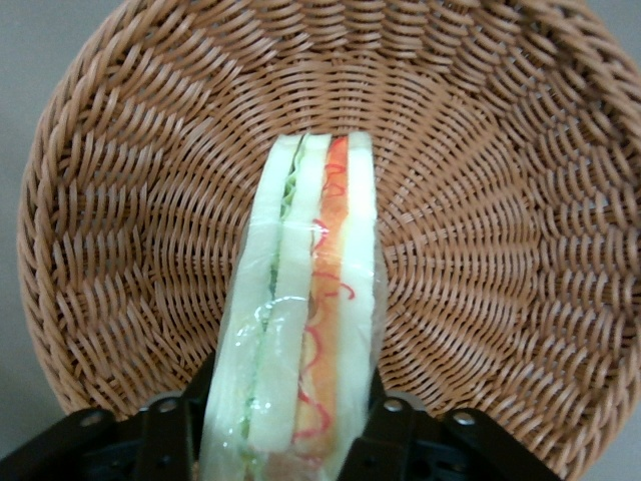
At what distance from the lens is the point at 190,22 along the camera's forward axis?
0.17 m

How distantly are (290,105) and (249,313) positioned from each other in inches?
4.67

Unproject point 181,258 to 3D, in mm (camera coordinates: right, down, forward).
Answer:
(-77, 7, 210)

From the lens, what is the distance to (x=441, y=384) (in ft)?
0.72

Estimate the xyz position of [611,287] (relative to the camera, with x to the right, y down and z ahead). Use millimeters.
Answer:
(137, 20, 183)

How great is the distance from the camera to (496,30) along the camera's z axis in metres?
0.17

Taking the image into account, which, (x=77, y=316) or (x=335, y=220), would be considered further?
(x=77, y=316)

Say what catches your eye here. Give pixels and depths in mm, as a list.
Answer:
- sandwich (305, 310): 129 mm

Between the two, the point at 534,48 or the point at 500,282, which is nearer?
the point at 534,48

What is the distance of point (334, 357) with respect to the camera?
0.399 feet

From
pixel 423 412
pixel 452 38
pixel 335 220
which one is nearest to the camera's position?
pixel 423 412

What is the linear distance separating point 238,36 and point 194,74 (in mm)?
28

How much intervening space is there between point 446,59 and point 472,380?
0.567 ft

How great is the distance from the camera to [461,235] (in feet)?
0.68

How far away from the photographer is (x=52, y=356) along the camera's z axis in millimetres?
176

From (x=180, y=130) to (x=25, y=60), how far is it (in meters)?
0.10

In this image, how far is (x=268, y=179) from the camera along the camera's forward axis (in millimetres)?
167

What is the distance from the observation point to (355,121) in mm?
201
